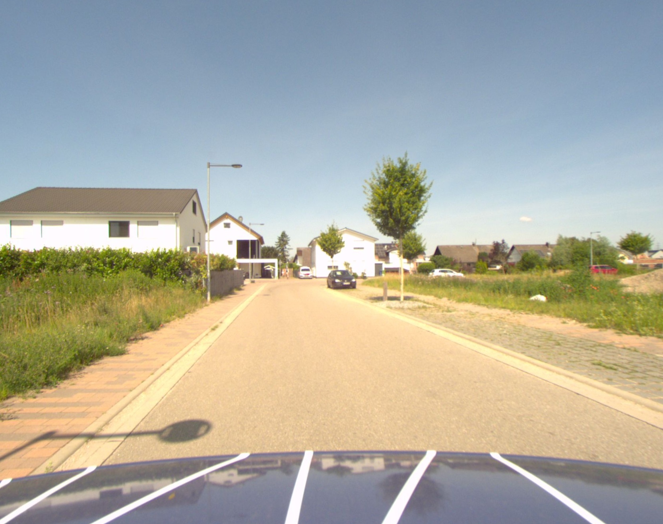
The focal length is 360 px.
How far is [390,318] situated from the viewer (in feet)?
37.6

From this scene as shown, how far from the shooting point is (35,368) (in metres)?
4.68

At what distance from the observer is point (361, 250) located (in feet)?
180

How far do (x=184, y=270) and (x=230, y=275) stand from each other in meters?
7.93

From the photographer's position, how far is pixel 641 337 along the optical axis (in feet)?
23.7

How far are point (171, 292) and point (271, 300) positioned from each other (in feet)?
19.4

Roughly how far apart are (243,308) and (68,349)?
378 inches

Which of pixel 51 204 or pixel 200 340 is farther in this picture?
pixel 51 204

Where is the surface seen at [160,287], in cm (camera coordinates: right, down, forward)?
(-657, 98, 1337)

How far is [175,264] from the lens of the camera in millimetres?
16044

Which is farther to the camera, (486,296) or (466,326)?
(486,296)

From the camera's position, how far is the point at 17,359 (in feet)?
16.9

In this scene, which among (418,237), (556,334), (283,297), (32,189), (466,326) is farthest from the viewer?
(418,237)

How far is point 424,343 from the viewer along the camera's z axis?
25.3 ft

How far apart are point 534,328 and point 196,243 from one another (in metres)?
31.1

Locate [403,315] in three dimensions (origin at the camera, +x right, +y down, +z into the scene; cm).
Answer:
(230, 174, 1192)

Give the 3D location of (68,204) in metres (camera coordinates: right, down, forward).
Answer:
(-21.09, -4.60, 27.73)

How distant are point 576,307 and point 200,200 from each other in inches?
1285

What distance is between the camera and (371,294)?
21685 mm

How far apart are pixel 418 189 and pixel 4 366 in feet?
41.8

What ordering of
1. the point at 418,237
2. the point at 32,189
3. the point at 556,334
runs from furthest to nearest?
1. the point at 418,237
2. the point at 32,189
3. the point at 556,334

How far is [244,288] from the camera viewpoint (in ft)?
94.1

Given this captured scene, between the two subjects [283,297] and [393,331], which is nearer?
[393,331]
